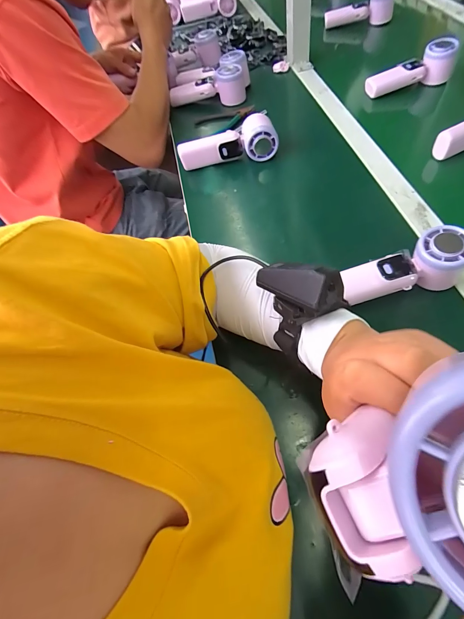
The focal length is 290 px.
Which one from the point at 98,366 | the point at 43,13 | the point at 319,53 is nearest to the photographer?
the point at 98,366

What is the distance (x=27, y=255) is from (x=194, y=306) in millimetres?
119

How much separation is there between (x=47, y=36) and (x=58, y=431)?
0.56m

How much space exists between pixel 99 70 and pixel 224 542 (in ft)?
2.17

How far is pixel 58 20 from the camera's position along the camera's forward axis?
17.42 inches

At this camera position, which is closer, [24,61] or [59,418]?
[59,418]

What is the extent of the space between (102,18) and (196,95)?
37.81 inches

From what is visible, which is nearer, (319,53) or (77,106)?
(77,106)

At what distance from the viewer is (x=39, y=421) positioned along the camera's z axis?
0.504 feet

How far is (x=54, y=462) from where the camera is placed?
0.15 meters

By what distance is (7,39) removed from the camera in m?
0.43

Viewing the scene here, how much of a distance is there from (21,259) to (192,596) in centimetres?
20.7

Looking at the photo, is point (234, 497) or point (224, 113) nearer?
point (234, 497)

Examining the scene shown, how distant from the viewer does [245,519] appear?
196 mm

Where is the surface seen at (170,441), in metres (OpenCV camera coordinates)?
(-0.035, 0.080, 0.184)

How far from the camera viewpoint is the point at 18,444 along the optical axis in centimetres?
14.6

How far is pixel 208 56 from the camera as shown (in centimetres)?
72.0

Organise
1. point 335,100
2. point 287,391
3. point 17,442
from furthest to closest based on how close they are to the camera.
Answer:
1. point 335,100
2. point 287,391
3. point 17,442

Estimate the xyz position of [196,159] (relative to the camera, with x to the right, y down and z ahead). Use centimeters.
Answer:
(-5.5, -25.9, 51.1)

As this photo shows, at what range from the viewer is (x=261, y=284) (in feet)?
0.81

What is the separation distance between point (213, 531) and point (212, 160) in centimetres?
51.8

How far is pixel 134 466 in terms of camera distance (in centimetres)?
16.9

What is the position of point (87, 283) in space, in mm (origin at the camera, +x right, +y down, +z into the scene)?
(-87, -17, 191)
